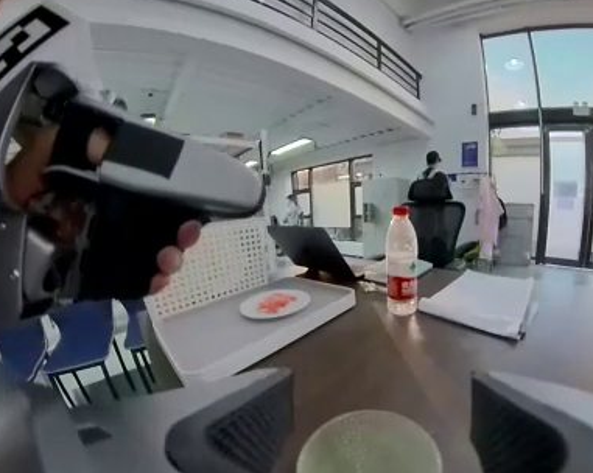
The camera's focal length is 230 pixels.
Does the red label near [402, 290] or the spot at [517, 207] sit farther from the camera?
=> spot at [517, 207]
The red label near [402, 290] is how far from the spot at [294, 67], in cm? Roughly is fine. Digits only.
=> 236
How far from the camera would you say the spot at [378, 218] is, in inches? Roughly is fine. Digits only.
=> 163
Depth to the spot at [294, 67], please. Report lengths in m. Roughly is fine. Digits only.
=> 2.04
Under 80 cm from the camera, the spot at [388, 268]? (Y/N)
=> Y
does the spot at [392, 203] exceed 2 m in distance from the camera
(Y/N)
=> Y
